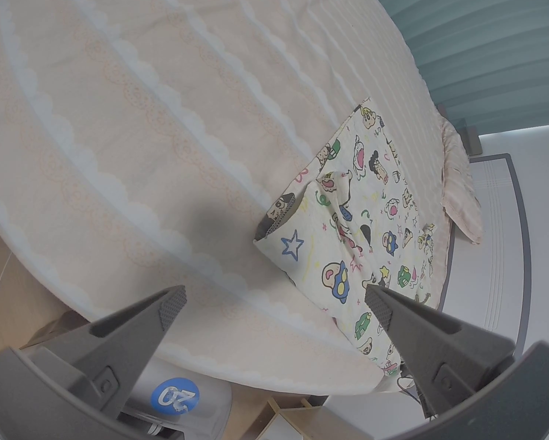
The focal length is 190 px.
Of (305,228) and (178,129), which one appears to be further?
(305,228)

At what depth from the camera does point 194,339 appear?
5.44 inches

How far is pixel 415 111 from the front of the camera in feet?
1.663

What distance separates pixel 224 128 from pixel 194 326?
0.164m

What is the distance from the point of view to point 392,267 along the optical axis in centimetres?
32.2

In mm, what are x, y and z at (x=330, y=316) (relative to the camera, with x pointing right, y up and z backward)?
(70, -123, -227)

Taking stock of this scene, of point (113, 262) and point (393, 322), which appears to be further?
point (113, 262)

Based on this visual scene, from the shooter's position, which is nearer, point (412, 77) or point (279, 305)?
point (279, 305)

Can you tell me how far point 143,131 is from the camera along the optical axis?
4.34 inches

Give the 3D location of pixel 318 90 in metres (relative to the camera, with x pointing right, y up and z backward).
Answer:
(0.058, 0.166, -0.210)

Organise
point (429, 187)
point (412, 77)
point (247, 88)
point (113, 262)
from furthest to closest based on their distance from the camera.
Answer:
point (412, 77) > point (429, 187) > point (247, 88) > point (113, 262)

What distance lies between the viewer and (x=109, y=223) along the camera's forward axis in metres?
0.103

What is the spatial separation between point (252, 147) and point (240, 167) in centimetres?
2.3

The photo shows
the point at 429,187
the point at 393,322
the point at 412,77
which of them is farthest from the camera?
the point at 412,77

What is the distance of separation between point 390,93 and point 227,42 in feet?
1.392

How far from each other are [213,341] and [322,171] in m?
0.202

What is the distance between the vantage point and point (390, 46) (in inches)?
17.70

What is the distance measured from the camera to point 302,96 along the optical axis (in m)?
0.195

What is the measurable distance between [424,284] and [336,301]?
429mm

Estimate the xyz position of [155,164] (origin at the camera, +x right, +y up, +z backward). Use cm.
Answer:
(-8.4, 3.7, -11.8)

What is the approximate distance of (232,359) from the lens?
158 millimetres

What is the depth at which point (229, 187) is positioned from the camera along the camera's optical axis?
15.3 centimetres

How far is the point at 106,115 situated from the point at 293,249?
179 mm
